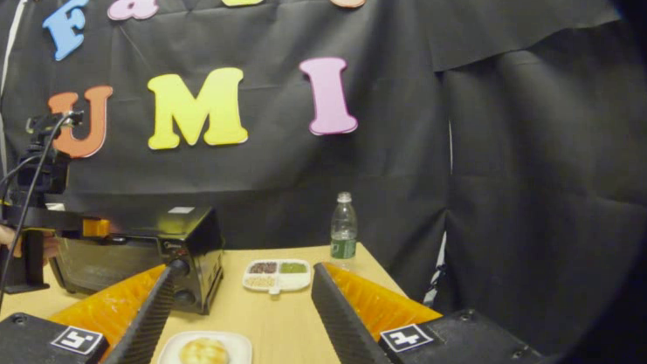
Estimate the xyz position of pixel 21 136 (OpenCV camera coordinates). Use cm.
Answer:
(-123.9, -19.6, 61.3)

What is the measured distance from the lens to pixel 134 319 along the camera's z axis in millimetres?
78

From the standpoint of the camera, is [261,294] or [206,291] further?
[261,294]

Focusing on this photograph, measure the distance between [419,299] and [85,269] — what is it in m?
1.31

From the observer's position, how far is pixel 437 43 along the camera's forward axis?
3.005 feet

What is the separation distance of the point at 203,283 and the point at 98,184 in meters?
0.72

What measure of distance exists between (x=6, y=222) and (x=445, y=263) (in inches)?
54.21

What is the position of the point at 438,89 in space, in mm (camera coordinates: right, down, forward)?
(491, -391, 990)

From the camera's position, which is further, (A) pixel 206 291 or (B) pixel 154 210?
(B) pixel 154 210

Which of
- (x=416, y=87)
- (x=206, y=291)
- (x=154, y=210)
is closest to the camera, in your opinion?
(x=206, y=291)

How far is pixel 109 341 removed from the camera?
2.34 inches

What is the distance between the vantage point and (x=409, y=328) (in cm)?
8.5

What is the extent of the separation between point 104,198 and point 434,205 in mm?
1283

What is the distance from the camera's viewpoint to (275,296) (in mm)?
561

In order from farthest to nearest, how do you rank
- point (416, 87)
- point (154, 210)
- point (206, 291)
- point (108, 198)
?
point (416, 87)
point (108, 198)
point (154, 210)
point (206, 291)

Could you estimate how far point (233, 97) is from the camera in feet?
2.86

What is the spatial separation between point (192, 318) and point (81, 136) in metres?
0.88

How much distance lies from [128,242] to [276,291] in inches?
13.08

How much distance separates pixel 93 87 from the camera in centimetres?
71.9

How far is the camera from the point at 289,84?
0.90 m

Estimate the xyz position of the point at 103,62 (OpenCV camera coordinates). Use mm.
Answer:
(-805, -526, 710)

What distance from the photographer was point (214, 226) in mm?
613
